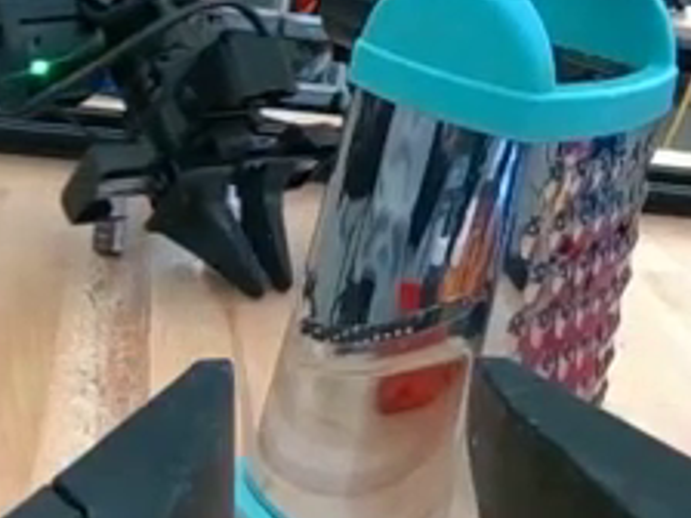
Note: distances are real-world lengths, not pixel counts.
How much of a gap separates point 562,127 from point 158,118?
0.302 metres

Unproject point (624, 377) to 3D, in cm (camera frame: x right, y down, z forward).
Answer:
(15.1, 6.4, 56.7)

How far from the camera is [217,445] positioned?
85 mm

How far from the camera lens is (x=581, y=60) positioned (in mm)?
367

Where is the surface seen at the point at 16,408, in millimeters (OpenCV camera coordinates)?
(-146, 66, 434)

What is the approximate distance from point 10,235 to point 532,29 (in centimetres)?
39.1

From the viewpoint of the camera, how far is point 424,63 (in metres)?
0.312

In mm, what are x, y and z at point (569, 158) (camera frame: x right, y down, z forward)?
(70, -32, 325)

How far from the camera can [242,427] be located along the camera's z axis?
452mm

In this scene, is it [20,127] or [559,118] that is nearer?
[559,118]

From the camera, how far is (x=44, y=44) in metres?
0.549

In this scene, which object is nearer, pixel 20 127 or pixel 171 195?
pixel 171 195

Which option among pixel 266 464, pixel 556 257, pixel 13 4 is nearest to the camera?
pixel 556 257

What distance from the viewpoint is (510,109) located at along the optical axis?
302 mm

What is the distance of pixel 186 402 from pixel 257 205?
0.490 m

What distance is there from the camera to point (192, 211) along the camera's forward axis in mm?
559

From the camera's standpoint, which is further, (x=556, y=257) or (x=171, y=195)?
(x=171, y=195)

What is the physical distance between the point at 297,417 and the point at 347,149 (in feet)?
0.339

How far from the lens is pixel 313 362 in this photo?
1.204 ft

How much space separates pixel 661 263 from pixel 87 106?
446mm

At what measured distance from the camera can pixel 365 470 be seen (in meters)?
0.359

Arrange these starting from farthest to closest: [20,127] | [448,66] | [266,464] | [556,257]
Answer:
[20,127]
[266,464]
[556,257]
[448,66]

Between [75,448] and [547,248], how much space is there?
0.214 m
